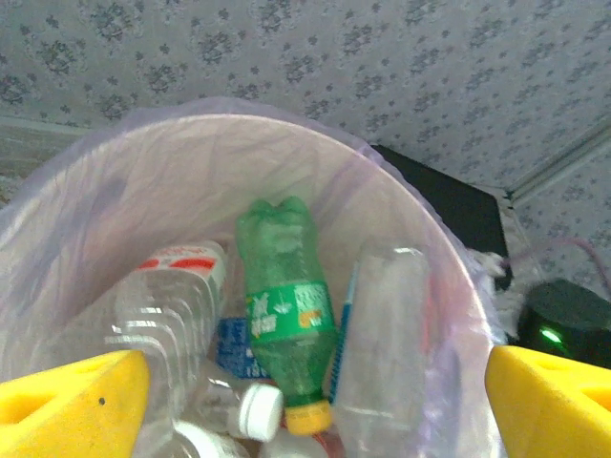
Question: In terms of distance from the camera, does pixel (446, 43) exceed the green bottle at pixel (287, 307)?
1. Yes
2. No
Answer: 1

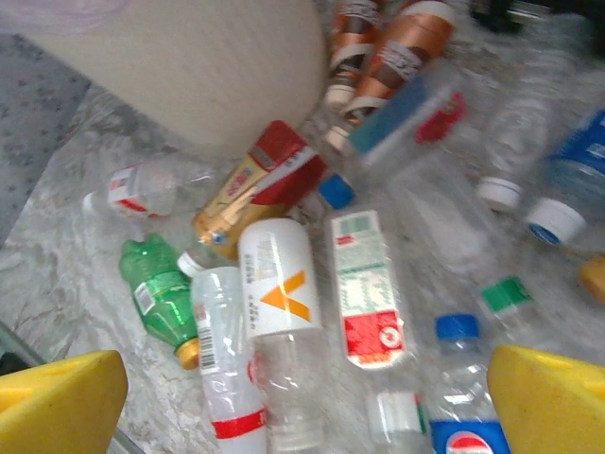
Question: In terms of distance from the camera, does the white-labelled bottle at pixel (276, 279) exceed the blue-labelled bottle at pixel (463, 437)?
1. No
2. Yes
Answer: 2

